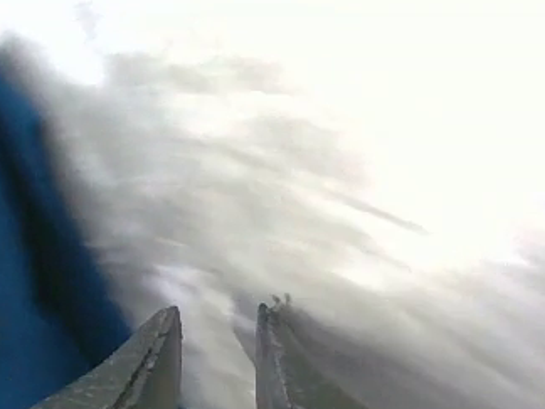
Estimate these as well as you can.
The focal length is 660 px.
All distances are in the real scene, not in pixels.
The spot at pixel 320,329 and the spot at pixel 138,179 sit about 0.07 m from each other.
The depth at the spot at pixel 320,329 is 0.14 m.
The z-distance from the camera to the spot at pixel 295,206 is 0.13 m.
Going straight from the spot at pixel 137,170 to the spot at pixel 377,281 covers 0.08 m.
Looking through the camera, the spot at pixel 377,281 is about 0.12 m away.
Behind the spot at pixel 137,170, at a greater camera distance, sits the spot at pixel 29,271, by 0.03 m.
